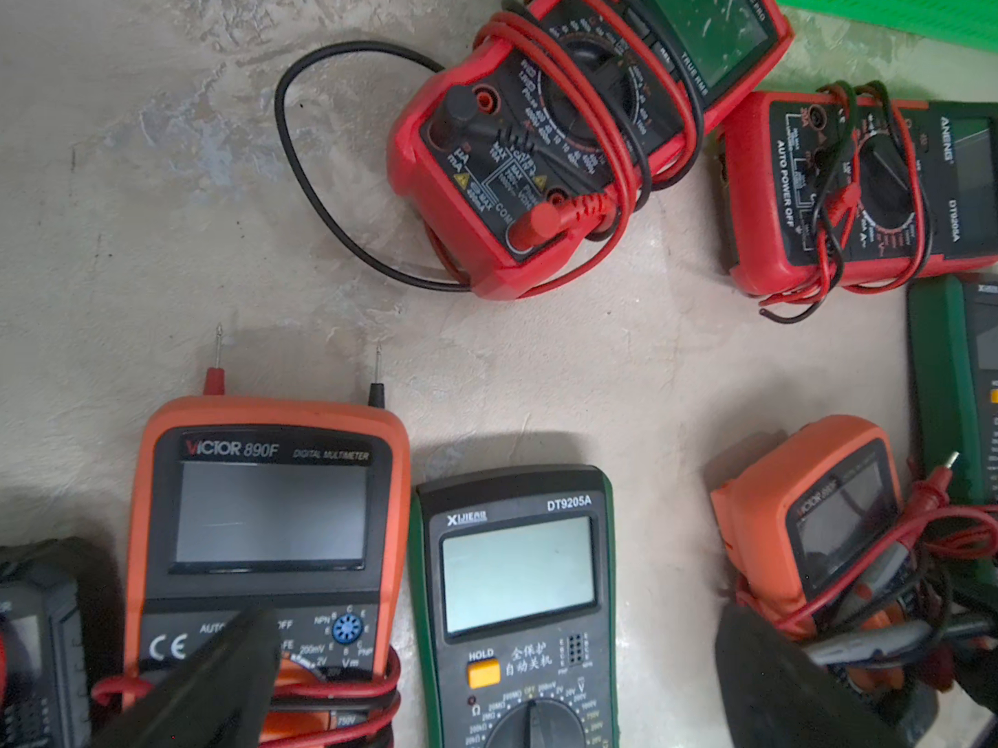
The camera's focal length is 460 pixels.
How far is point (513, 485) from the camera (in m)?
0.18
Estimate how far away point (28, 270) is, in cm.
15.9
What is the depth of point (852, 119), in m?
0.20
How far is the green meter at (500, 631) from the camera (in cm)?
18.9
